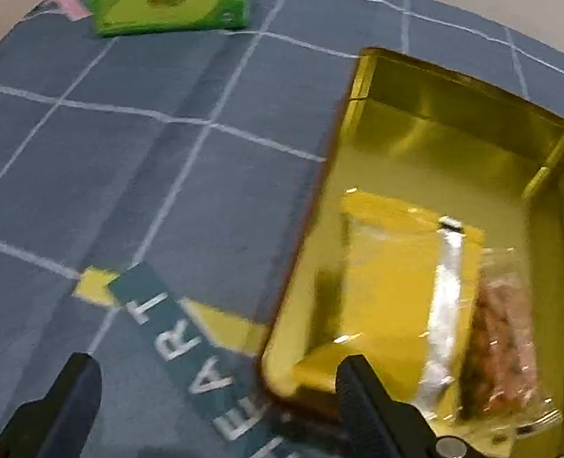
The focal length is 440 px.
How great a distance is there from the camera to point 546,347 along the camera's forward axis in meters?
0.216

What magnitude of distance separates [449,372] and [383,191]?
13.1cm

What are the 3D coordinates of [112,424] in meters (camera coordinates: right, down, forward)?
(-0.074, 0.088, 0.171)

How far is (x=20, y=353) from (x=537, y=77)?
1.601ft

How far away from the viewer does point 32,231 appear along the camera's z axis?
22.3cm

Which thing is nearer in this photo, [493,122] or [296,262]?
[296,262]

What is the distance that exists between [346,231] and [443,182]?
11.4 cm

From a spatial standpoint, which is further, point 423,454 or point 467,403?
point 467,403

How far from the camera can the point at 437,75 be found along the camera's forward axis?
10.82 inches

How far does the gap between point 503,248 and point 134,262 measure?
21.9 cm

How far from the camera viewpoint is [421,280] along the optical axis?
0.180 meters

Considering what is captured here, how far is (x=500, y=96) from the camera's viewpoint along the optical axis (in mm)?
268

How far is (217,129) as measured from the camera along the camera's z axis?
27.7 centimetres

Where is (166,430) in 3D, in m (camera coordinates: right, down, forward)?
(-0.049, 0.090, 0.175)

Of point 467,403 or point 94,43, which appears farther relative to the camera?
point 94,43

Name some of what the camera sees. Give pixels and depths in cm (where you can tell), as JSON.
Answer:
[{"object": "yellow packet", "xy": [396, 292], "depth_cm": 17.4}, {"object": "clear sausage pack", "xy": [503, 348]}]

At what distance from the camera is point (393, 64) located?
277mm

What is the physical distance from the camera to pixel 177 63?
1.045ft
